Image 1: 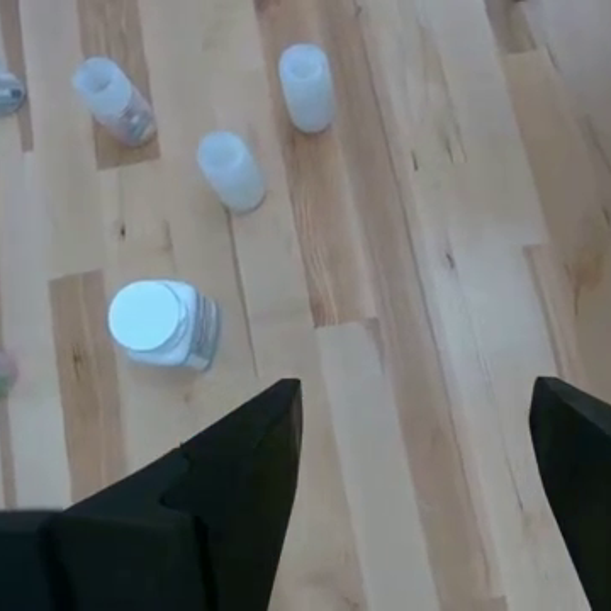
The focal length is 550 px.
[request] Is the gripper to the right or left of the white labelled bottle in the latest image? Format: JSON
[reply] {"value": "right"}
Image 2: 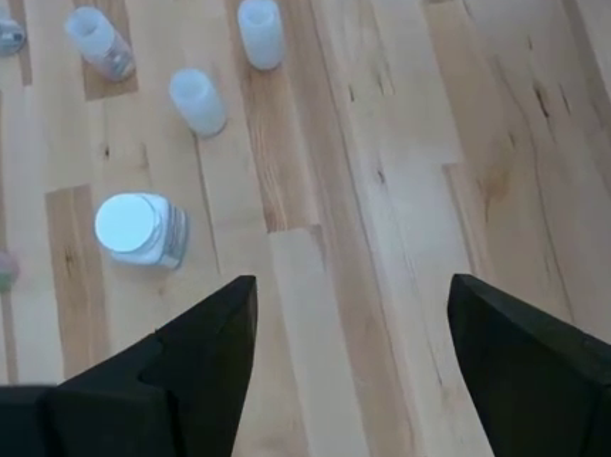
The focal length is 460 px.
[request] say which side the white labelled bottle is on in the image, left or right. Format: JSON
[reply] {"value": "left"}
